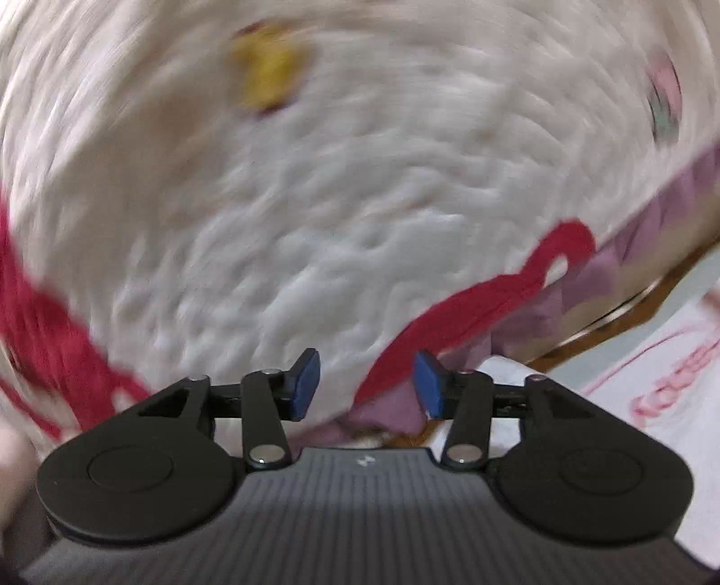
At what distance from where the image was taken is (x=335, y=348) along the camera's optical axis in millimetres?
177

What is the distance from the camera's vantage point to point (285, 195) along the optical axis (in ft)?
0.439

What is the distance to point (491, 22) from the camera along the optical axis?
0.110m

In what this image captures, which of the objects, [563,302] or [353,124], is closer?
[353,124]

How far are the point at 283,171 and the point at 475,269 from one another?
0.351ft

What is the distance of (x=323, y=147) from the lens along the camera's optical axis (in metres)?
0.127

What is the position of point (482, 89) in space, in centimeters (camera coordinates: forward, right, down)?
(12.5, 5.3, -8.7)

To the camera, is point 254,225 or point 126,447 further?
point 254,225

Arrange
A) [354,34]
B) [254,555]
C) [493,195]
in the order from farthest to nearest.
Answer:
[493,195] > [354,34] > [254,555]

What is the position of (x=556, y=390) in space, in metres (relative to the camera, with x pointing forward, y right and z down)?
(0.085, 0.057, 0.031)

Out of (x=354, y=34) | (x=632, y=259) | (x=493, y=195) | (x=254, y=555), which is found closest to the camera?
(x=254, y=555)

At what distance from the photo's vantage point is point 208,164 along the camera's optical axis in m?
0.121

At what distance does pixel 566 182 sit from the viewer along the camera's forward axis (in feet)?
0.511

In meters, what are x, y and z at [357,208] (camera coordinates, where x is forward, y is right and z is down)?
(0.143, -0.003, -0.033)

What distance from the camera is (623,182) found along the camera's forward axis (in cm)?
16.3

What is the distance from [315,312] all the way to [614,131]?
20.4 centimetres

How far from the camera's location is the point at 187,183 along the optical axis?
0.122m

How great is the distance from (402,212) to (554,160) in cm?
8.9

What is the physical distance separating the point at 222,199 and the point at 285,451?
10.6 cm

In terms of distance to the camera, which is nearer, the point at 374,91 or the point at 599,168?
the point at 374,91

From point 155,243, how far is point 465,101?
151 millimetres

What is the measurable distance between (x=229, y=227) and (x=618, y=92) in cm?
22.9

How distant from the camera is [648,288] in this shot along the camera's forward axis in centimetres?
22.8
